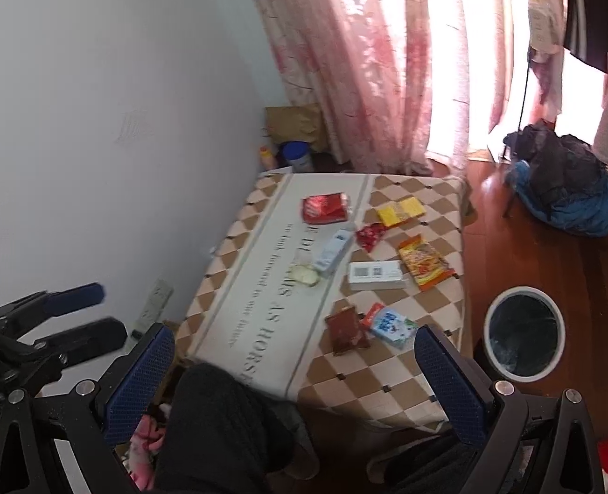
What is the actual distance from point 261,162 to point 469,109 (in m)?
0.999

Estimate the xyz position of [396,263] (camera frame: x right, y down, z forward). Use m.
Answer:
(0.176, 0.032, 0.532)

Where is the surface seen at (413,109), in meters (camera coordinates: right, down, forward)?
(0.440, -0.543, 1.001)

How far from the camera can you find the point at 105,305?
708 mm

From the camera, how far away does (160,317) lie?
0.917m

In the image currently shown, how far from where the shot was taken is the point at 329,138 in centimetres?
133.6

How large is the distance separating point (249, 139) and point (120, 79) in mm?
708

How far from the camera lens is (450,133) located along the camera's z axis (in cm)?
105.8

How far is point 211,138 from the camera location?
104.4cm

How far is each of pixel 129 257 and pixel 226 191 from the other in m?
0.522

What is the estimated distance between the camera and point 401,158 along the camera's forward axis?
1.217 m

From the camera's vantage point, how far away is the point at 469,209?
71.9 cm

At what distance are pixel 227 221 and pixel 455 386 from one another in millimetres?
1203

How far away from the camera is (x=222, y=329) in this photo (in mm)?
584

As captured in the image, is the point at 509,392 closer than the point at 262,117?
Yes

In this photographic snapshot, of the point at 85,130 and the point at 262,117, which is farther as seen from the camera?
the point at 262,117

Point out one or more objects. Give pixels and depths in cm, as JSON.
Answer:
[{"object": "light blue-and-white packet", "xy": [392, 325], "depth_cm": 46.5}, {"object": "crumpled cream-coloured wad", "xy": [304, 275], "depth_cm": 61.0}, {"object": "brown-and-cream checked cloth", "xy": [390, 374], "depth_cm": 44.4}, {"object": "dark liner", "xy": [524, 333], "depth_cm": 64.2}]

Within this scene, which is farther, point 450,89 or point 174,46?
point 450,89
